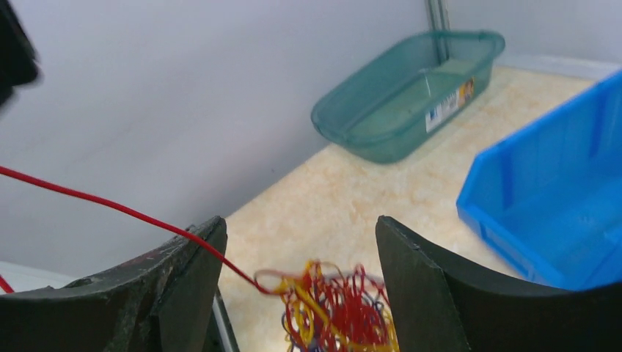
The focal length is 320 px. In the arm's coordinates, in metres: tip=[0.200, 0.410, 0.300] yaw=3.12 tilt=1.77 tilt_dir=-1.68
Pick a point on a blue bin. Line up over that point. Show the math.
Blue bin: pixel (538, 203)
Spot straight below the gripper: below the image
Gap right in the image ≈ 0.217 m
Gap up in the image ≈ 0.197 m
Image right, in the arm's axes = (cos(yaw), sin(yaw)) = (cos(3.12), sin(3.12)) = (-1.000, 0.022)
Image up, in the arm's axes = (-sin(yaw), cos(yaw)) = (-0.022, -1.000)
Move = gap right · image right + gap up · image up = 0.217 · (-1.000, 0.022) + 0.197 · (-0.022, -1.000) = (-0.221, -0.192) m
Goal = tip + move = (0.200, 0.410) + (-0.221, -0.192) = (-0.021, 0.218) m
Distance to move = √((-0.221)² + (-0.192)²) = 0.293 m
Already lined up (within 0.02 m)? 0.293 ≥ 0.02, so no
